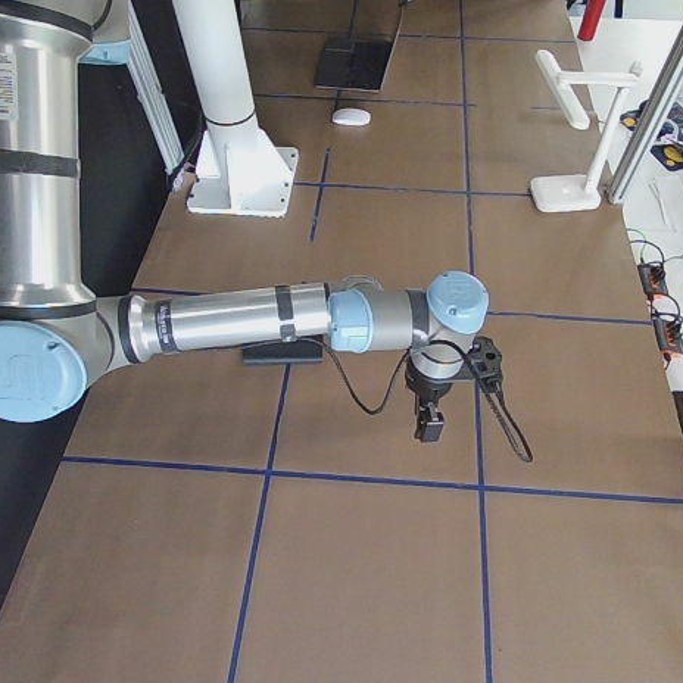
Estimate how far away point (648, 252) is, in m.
1.46
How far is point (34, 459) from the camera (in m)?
1.11
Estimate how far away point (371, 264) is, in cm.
131.4
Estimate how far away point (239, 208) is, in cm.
140.8
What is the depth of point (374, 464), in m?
1.03
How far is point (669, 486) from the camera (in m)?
1.01
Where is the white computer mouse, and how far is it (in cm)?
(351, 117), 162.8 cm
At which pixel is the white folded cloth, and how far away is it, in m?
(677, 202), 1.584 m
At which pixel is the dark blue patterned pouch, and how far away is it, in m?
(676, 125), 1.757 m
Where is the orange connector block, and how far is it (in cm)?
(666, 320), 130.0 cm
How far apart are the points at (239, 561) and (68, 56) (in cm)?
78.6
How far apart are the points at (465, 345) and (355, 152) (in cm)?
102.9
